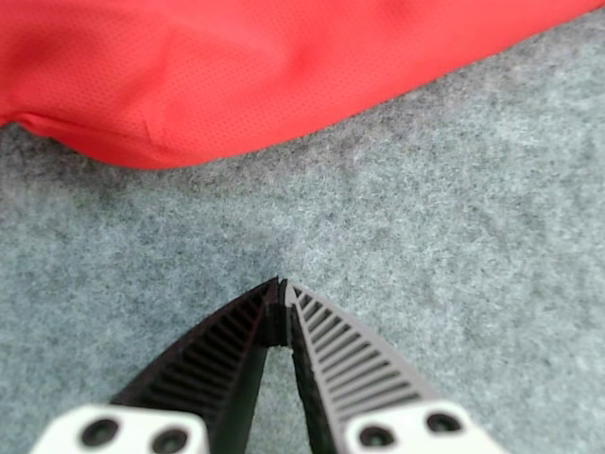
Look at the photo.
I'd like the distance from the camera to the spot at pixel <452, 111>.
Answer: 132 millimetres.
What's the depth to the spot at pixel <545, 160>?
Answer: 131 millimetres.
How far back from the lens is the spot at pixel <579, 217>?
Answer: 130 millimetres.
Estimate how far the spot at pixel <76, 267> lies from the spot at pixel <590, 197> in the physical scene.
Answer: 156 millimetres.
Work out how far the spot at pixel <545, 160> is from the spot at pixel <154, 175>.
Answer: 119 millimetres.
How far does the camera sit from the spot at pixel <83, 214>?
Answer: 130 millimetres.
